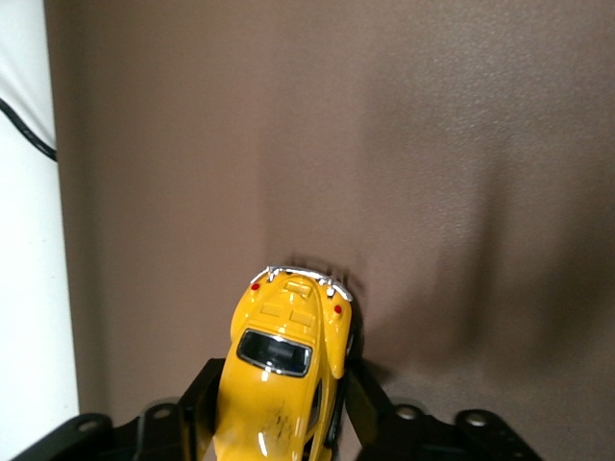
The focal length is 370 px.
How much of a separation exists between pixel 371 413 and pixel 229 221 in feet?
0.33

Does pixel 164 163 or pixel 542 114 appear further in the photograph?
pixel 164 163

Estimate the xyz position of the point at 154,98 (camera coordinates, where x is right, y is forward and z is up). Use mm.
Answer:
(-75, 178, 66)

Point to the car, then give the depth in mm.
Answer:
[289, 359], 123 mm

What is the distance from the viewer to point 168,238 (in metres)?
0.19

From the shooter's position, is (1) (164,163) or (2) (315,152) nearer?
(2) (315,152)

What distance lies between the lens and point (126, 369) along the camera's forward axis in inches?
8.99

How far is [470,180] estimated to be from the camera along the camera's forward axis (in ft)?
0.39

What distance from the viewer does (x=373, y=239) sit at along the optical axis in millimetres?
139

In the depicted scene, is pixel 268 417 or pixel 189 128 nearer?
pixel 268 417

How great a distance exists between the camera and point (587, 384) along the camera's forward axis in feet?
0.37

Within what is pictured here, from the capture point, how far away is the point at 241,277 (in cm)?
17.2

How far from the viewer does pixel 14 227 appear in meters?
0.27

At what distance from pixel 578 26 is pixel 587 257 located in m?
0.07

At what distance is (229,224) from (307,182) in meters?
0.04

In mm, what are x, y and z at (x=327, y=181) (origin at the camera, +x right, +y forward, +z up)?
(6, 144, 20)

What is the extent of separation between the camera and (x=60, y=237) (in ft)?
0.82

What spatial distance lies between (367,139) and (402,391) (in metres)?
0.10
